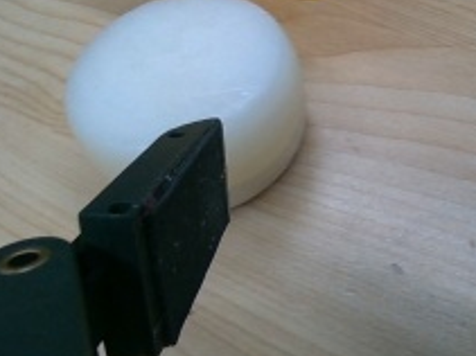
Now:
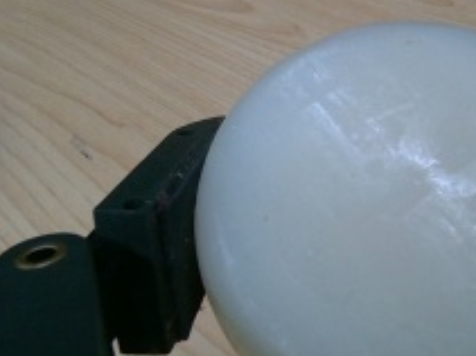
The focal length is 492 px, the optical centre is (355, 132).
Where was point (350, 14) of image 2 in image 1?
out of view
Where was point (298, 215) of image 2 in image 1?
out of view
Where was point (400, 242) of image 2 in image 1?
out of view
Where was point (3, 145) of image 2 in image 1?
out of view
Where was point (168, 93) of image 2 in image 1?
out of view
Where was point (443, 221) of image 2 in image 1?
out of view
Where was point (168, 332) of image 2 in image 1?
on the gripper
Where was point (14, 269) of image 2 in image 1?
on the gripper
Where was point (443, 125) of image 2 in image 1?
out of view
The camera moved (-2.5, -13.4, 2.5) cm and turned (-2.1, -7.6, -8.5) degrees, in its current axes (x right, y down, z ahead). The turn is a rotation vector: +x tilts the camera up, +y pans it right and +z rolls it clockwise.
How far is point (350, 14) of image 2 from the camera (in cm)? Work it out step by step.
Same point in image 1: out of view, so can't triangulate
Estimated depth ≈ 26.9 cm
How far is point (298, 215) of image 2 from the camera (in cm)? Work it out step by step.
Same point in image 1: out of view, so can't triangulate
Estimated depth ≈ 6.5 cm
